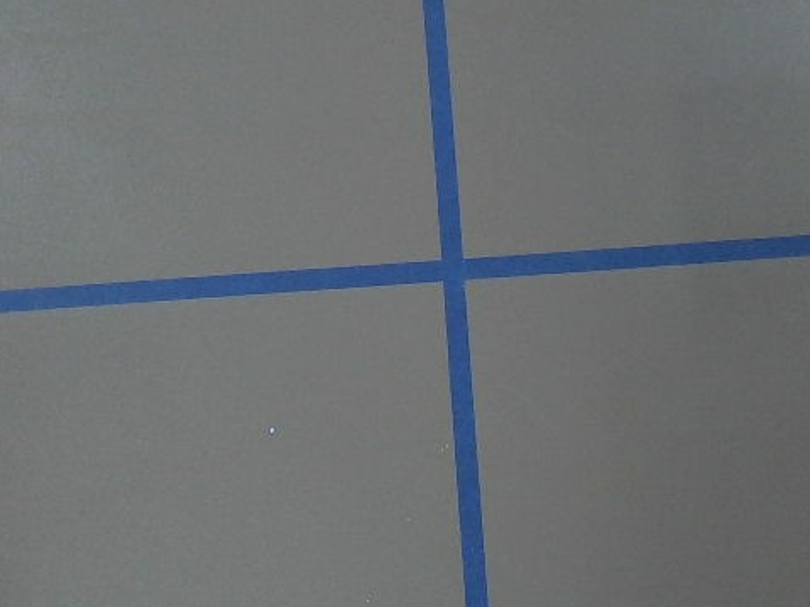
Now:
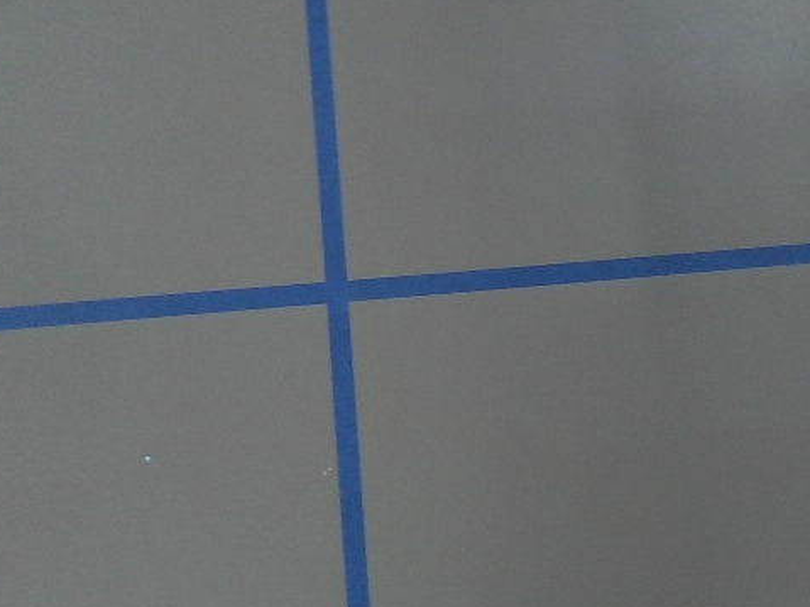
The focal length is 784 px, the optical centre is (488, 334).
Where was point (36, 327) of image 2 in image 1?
[165, 301]
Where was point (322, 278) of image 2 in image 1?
[438, 256]
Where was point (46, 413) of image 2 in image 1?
[174, 385]
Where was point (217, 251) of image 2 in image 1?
[337, 228]
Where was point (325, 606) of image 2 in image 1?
[441, 581]
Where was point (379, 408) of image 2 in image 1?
[495, 386]
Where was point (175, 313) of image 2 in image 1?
[296, 289]
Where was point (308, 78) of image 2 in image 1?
[426, 59]
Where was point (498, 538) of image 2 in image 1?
[613, 519]
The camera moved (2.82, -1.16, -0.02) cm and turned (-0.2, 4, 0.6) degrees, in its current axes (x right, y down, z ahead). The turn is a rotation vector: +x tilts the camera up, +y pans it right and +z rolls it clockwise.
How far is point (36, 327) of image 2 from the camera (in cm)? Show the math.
Same point in image 1: (165, 301)
Lens distortion: small
With the camera's turn undone = (165, 301) rotated by (0.2, -4, -0.6) degrees = (99, 301)
Shift in x = 99 − 36 = 63 px
Pixels from centre = 99 − 488 = -389 px
Depth = (focal length × move right − pixels from centre × move ahead) ÷ shift = (784 × 2.82 − (-389) × (-0.02)) ÷ 63 = (2210.88 − 7.78) ÷ 63 = 2203.1 ÷ 63 = 35.0 cm
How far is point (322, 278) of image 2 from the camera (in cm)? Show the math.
Same point in image 1: (438, 256)
Lens distortion: small
With the camera's turn undone = (438, 256) rotated by (0.2, -4, -0.6) degrees = (382, 254)
Shift in x = 382 − 322 = 60 px
Pixels from centre = 382 − 488 = -106 px
Depth = (focal length × move right − pixels from centre × move ahead) ÷ shift = (784 × 2.82 − (-106) × (-0.02)) ÷ 60 = (2210.88 − 2.12) ÷ 60 = 2208.76 ÷ 60 = 36.8 cm
